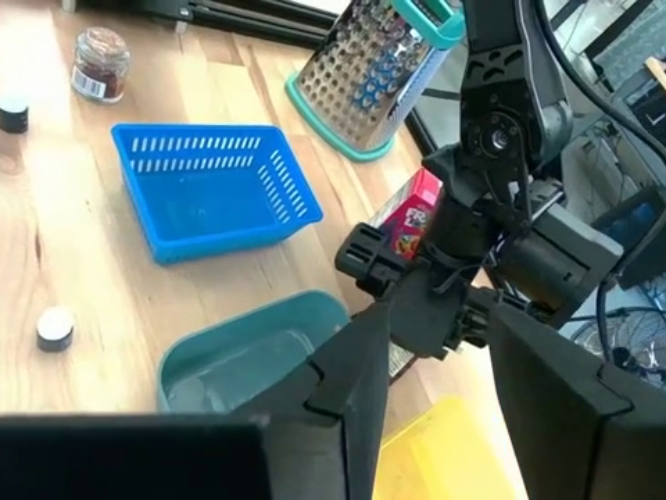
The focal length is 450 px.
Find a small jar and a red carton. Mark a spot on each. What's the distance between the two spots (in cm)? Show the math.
Small jar: at (100, 53), depth ≈ 38.1 cm
Red carton: at (401, 217), depth ≈ 43.8 cm
Difference across the image ≈ 29.1 cm
Depth difference = 43.8 - 38.1 = 5.7 cm
Straight-line distance = √(difference across the image² + depth difference²) = √(29.1² + 5.7²) = 29.7 cm
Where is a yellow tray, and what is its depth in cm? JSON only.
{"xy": [439, 463], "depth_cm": 43.1}
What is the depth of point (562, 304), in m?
0.297
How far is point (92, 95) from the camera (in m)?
0.406
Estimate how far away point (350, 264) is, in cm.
39.9
